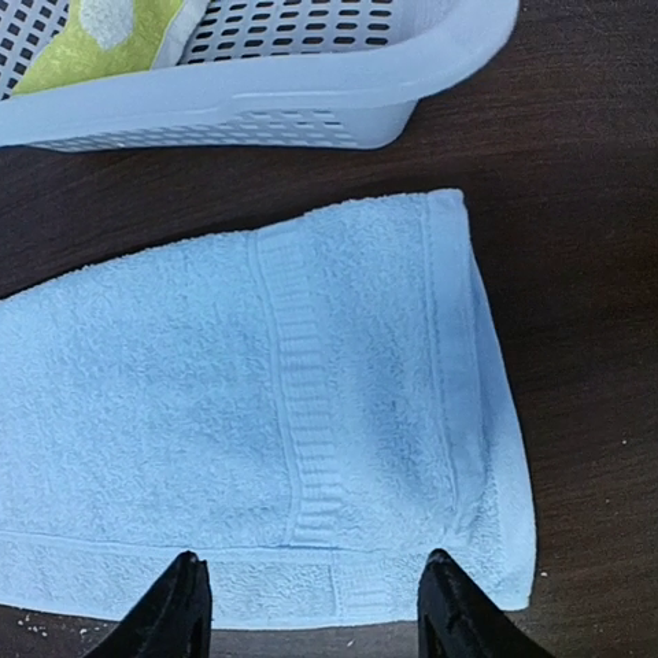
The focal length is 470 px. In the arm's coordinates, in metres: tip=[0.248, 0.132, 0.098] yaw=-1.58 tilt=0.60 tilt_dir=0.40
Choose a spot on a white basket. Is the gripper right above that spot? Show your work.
White basket: pixel (215, 117)
Where the gripper would land: (368, 494)
Offset right in the picture ≈ -0.017 m
Offset up in the picture ≈ 0.102 m
Picture right, in the arm's axes = (cos(yaw), sin(yaw)) = (cos(-1.58), sin(-1.58)) = (-0.009, -1.000)
Picture up, in the arm's axes = (-sin(yaw), cos(yaw)) = (1.000, -0.009)
Move = offset right × picture right + offset up × picture up = -0.017 × (-0.009, -1.000) + 0.102 × (1.000, -0.009) = (0.102, 0.016) m
Target = tip + move = (0.248, 0.132) + (0.102, 0.016) = (0.350, 0.148) m
Length of the move = √(0.102² + 0.016²) = 0.103 m
Lined up (within 0.02 m)? 0.103 ≥ 0.02, so no
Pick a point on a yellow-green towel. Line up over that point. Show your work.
Yellow-green towel: pixel (119, 34)
Where the gripper would land: (368, 494)
Offset right in the picture ≈ -0.096 m
Offset up in the picture ≈ 0.200 m
Picture right, in the arm's axes = (cos(yaw), sin(yaw)) = (cos(-1.58), sin(-1.58)) = (-0.009, -1.000)
Picture up, in the arm's axes = (-sin(yaw), cos(yaw)) = (1.000, -0.009)
Move = offset right × picture right + offset up × picture up = -0.096 × (-0.009, -1.000) + 0.200 × (1.000, -0.009) = (0.201, 0.094) m
Target = tip + move = (0.248, 0.132) + (0.201, 0.094) = (0.449, 0.226) m
Length of the move = √(0.201² + 0.094²) = 0.222 m
Lined up before moving (within 0.02 m)? 0.222 ≥ 0.02, so no
